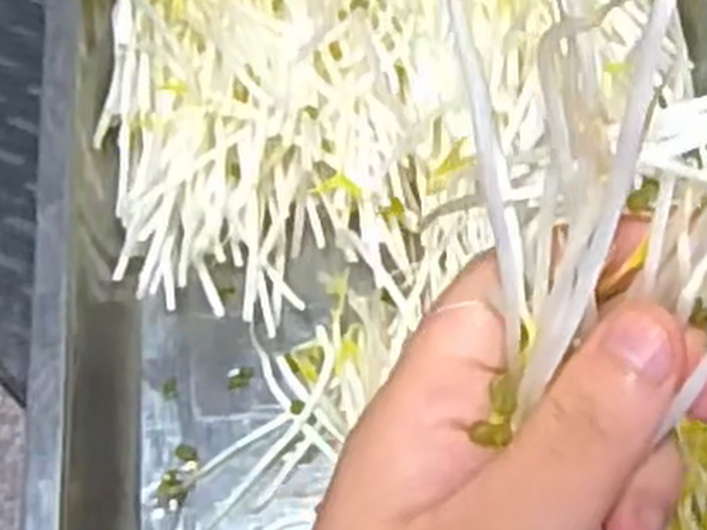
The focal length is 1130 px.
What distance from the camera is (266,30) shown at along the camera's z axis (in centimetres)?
40.4

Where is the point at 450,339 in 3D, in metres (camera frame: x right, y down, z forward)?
(0.021, 0.015, 0.233)

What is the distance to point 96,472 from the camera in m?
0.381

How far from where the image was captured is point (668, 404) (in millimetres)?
222

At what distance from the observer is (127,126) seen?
0.432m

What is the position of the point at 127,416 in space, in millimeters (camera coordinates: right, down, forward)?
(-76, 52, 401)

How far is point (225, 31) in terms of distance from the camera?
1.342 feet

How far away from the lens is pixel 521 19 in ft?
1.324

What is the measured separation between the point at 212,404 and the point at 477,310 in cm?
19.9

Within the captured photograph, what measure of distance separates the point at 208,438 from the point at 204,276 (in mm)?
60

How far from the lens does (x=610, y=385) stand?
0.220 meters

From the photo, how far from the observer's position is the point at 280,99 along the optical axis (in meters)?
0.397

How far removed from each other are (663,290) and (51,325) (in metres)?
0.226

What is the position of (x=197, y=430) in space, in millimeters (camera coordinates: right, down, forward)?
(-54, 58, 409)

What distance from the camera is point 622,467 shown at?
218 millimetres
